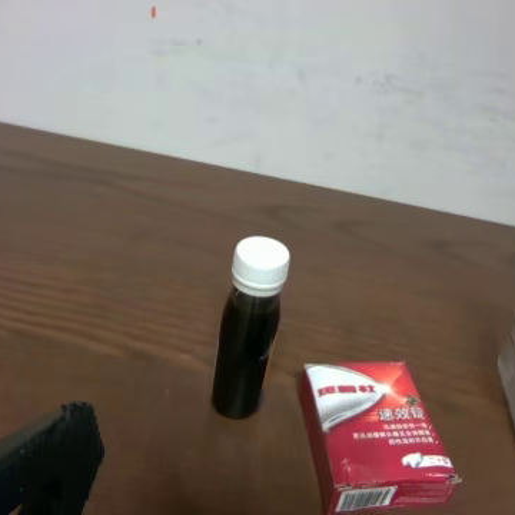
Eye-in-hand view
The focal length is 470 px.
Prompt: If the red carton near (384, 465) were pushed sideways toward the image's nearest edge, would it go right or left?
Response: Right.

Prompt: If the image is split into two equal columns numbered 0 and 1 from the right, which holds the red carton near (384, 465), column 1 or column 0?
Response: Column 0.

